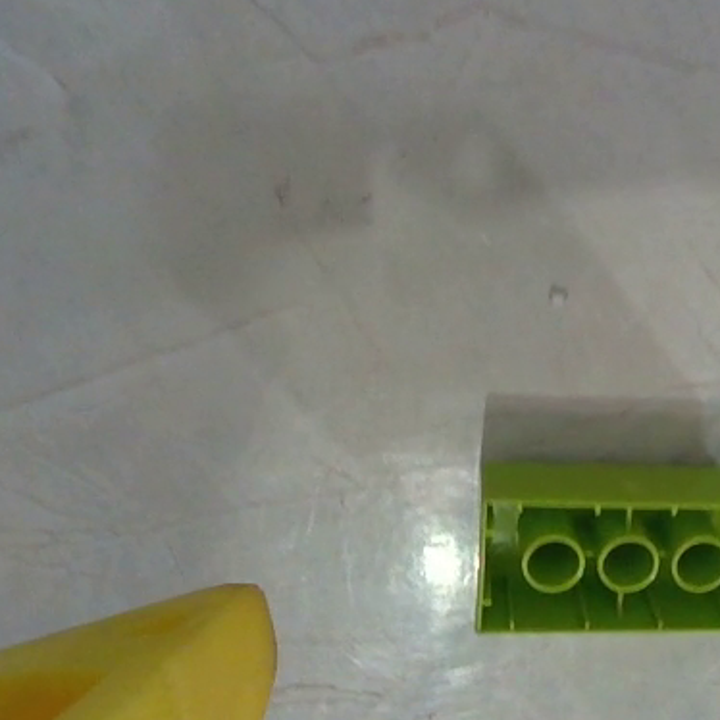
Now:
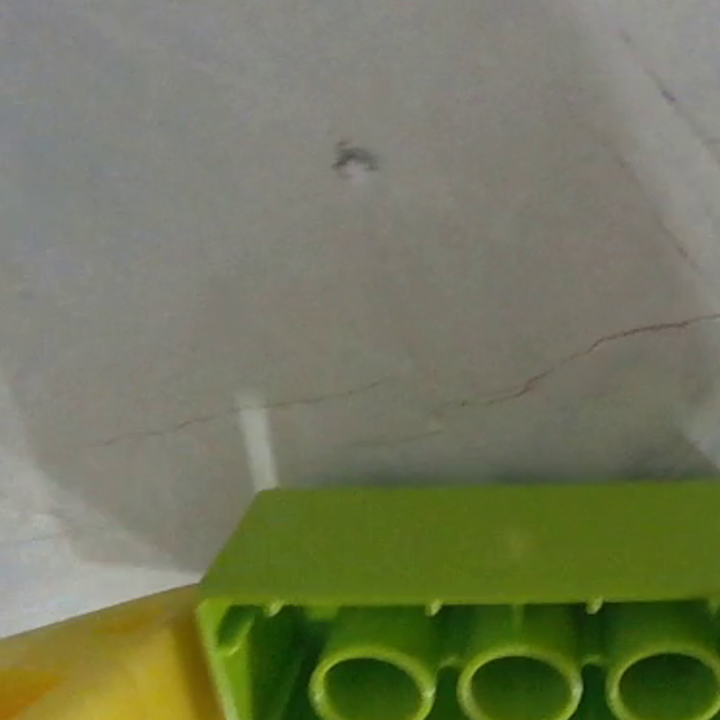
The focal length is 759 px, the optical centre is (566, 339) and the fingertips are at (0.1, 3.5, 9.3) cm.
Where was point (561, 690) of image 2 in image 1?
[648, 563]
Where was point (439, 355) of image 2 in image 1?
[582, 394]
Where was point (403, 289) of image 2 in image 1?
[570, 358]
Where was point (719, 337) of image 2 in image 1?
out of view
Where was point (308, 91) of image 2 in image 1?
[540, 259]
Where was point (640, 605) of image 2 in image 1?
[688, 520]
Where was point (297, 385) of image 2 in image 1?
[504, 406]
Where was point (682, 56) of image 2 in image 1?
[715, 256]
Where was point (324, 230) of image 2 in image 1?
[536, 326]
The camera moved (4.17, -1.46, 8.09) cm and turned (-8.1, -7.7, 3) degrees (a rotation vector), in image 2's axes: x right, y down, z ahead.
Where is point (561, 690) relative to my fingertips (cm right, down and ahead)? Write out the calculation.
In image 1: (648, 563)
Lens distortion: small
With the camera's turn undone = (648, 563) rotated by (8.1, 7.7, -3) degrees = (758, 447)
Disparity in y = 447 − 690 = -243 px
Pixels from centre = 447 − 339 = 108 px
Depth = (focal length × move down − pixels from centre × move ahead) ÷ disparity = (759 × (-1.46) − 108 × 8.09) ÷ (-243) = (-1108.14 − 873.72) ÷ (-243) = -1981.86 ÷ (-243) = 8.2 cm
Right of the camera = (x − centre x) × depth ÷ focal length = (561 − 566) × 8.2 ÷ 759 = -0.1 cm
Down from the camera = (y − centre y) × depth ÷ focal length = (690 − 339) × 8.2 ÷ 759 = 3.8 cm
From the fingertips = (right, down, depth) − fingertips = (-0.1, 3.8, 8.2) − (0.1, 3.5, 9.3) = (-0.2, 0.3, -1.1) cm
Between the fingers? yes
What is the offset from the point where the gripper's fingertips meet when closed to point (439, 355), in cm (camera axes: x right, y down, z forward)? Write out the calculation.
In image 1: (582, 394)
Lens distortion: small
With the camera's turn undone = (582, 394) rotated by (8.1, 7.7, -3) degrees = (685, 283)
Disparity in x = 685 − 439 = 246 px
Pixels from centre = 685 − 566 = 119 px
Depth = (focal length × move right − pixels from centre × move ahead) ÷ disparity = (759 × 4.17 − 119 × 8.09) ÷ 246 = (3165.03 − 962.71) ÷ 246 = 2202.32 ÷ 246 = 9.0 cm
Right of the camera = (x − centre x) × depth ÷ focal length = (439 − 566) × 9.0 ÷ 759 = -1.5 cm
Down from the camera = (y − centre y) × depth ÷ focal length = (355 − 339) × 9.0 ÷ 759 = 0.2 cm
From the fingertips = (right, down, depth) − fingertips = (-1.5, 0.2, 9.0) − (0.1, 3.5, 9.3) = (-1.6, -3.3, -0.3) cm
Between the fingers? no
